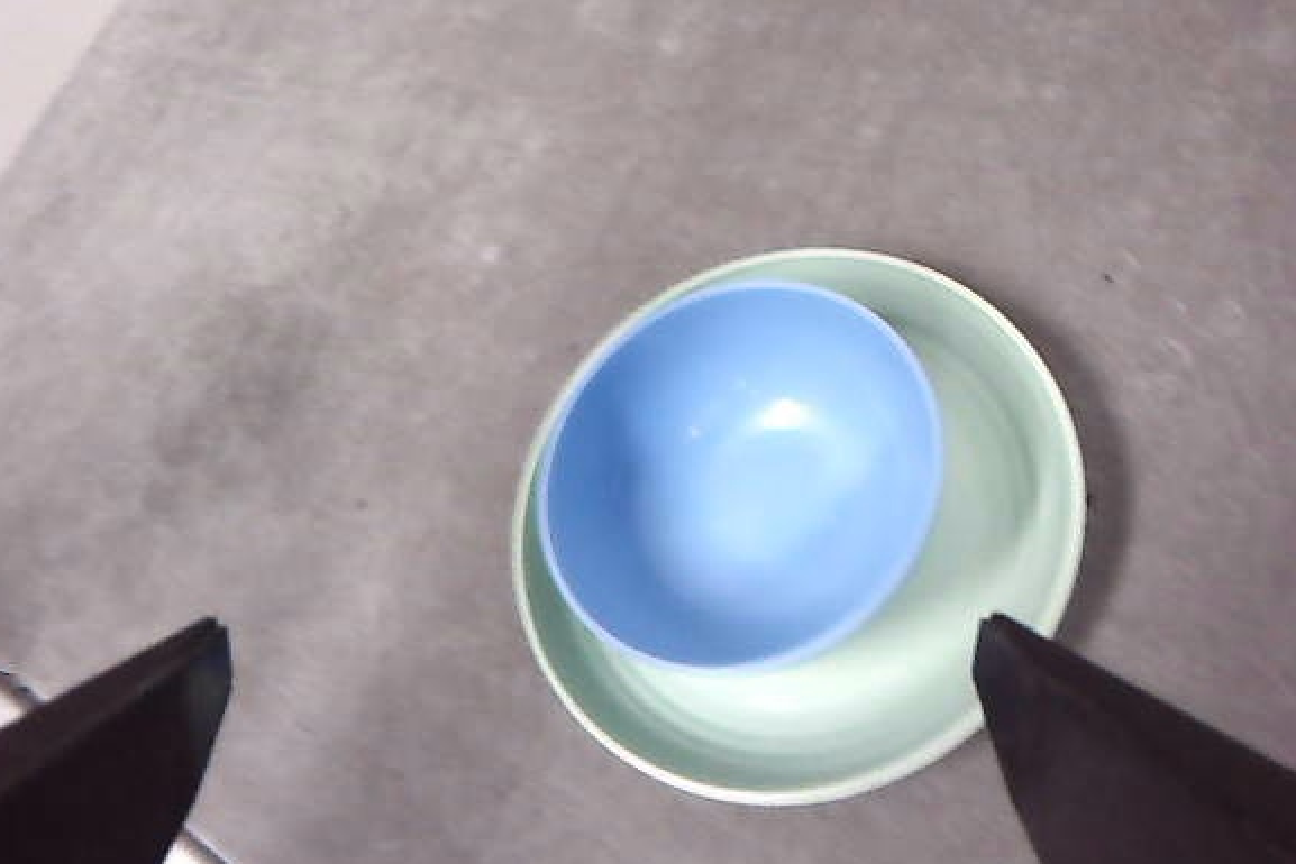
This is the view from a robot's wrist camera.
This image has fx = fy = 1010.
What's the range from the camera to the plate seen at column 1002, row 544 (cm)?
33.4 cm
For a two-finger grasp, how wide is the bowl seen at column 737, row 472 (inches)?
5.3 in
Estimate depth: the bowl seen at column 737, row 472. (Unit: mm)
383 mm
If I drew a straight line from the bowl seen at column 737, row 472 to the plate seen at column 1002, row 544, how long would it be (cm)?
9.6 cm
